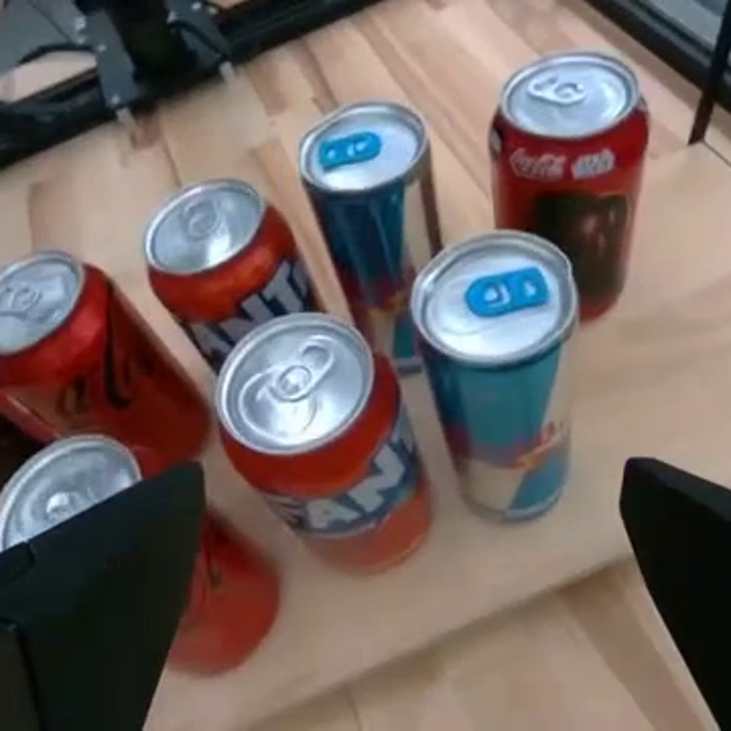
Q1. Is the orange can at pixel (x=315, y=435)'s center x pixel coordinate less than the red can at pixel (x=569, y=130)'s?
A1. Yes

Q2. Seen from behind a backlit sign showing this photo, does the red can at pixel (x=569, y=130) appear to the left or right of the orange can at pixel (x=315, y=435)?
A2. Left

